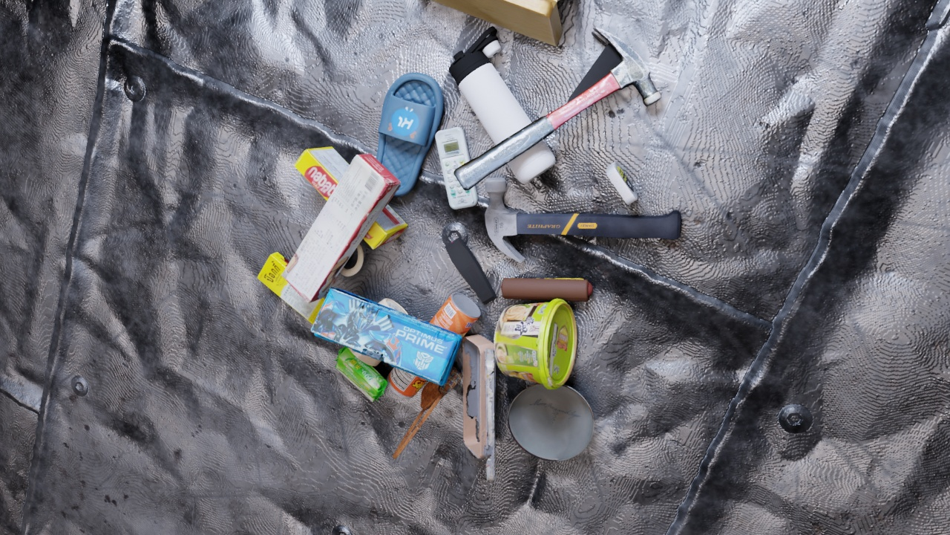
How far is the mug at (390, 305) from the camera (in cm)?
123.2
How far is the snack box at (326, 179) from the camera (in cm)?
117.3
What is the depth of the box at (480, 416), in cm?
116.7
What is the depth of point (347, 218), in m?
1.100
